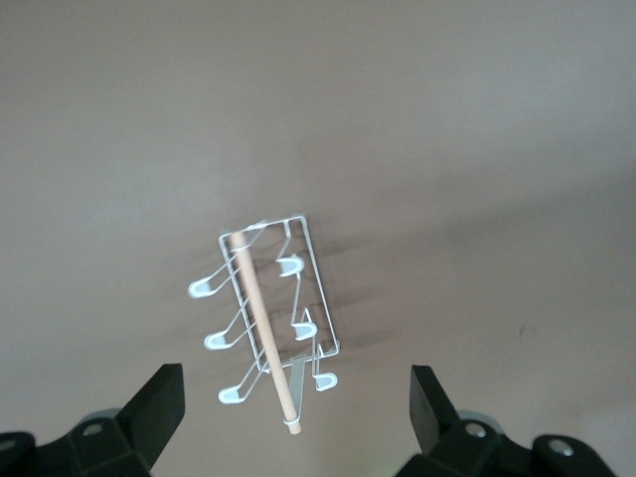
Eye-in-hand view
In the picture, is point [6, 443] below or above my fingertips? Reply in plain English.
Point [6, 443] appears below the fingertips in the picture.
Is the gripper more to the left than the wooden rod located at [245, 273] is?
no
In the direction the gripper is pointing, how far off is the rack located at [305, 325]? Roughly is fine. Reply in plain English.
Looking down the gripper's axis, the fingertips are behind the rack located at [305, 325] by 28 cm.
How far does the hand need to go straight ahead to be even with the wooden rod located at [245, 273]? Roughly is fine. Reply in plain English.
Measured along the approach axis, the fingertips are short of the wooden rod located at [245, 273] by 26 cm.
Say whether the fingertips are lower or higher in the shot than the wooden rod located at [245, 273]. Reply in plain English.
In the shot, the fingertips appear lower than the wooden rod located at [245, 273].
